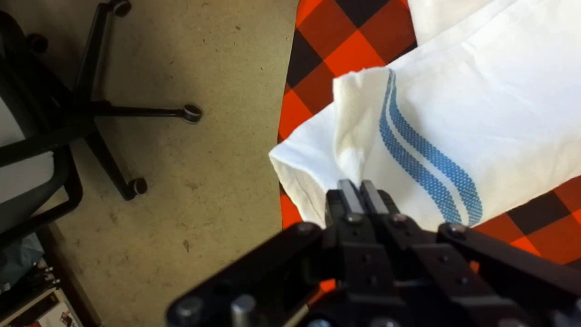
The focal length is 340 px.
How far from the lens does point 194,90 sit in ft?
3.877

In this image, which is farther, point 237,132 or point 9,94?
point 237,132

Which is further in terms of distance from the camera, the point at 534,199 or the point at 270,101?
the point at 270,101

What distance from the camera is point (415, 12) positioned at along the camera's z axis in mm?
281

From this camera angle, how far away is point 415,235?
0.388ft

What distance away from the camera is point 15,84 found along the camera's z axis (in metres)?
0.790

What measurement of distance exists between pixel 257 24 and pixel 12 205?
79.3cm

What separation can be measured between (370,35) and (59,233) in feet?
5.766

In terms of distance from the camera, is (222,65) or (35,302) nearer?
(222,65)

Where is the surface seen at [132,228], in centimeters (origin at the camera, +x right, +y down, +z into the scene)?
(-67.3, 27.6, 144.9)

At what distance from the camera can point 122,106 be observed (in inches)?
50.27

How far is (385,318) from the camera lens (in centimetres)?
7.4

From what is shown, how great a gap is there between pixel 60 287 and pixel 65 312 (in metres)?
0.111

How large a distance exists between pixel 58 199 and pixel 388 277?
121.0cm

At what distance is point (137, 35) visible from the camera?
3.854 feet

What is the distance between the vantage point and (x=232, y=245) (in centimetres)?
133.0

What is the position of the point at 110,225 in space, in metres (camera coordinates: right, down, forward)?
(-0.778, 0.267, 1.475)

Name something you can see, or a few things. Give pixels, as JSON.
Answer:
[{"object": "white towel", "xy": [500, 114]}]
